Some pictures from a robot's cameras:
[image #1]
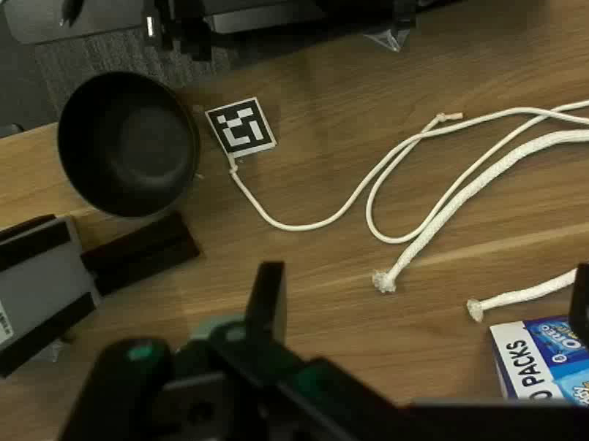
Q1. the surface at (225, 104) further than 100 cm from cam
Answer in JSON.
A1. {"answer": false}

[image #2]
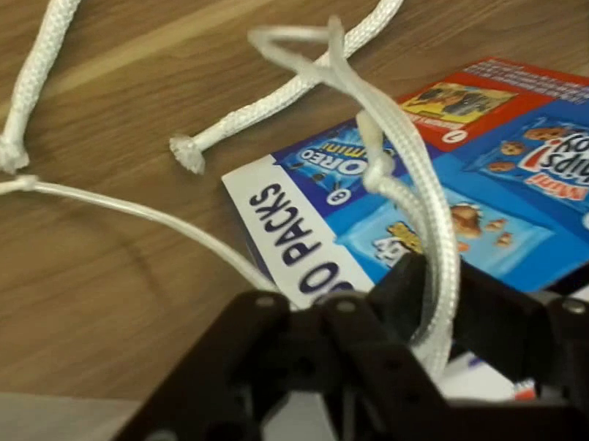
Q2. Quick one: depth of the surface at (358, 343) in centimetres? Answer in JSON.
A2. {"answer_cm": 10.8}

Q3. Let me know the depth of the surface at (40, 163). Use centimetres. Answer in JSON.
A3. {"answer_cm": 36.2}

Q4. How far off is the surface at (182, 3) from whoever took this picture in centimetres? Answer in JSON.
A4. {"answer_cm": 34.0}

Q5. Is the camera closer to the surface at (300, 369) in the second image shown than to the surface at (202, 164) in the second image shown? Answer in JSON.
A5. {"answer": true}

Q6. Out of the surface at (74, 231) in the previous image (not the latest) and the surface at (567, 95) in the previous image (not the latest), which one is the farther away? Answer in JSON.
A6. {"answer": "surface at (74, 231) in the previous image (not the latest)"}

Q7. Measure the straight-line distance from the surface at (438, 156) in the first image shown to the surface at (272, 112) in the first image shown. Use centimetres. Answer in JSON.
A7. {"answer_cm": 20.9}

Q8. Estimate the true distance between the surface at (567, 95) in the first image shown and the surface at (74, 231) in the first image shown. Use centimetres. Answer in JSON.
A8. {"answer_cm": 64.2}

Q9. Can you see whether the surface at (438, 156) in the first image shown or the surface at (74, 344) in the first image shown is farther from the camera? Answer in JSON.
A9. {"answer": "surface at (74, 344) in the first image shown"}

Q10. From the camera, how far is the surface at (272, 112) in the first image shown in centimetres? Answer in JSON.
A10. {"answer_cm": 66.0}

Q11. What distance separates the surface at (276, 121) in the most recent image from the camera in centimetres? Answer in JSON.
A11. {"answer_cm": 39.3}

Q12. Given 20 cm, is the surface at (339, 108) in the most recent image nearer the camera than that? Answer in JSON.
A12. {"answer": false}

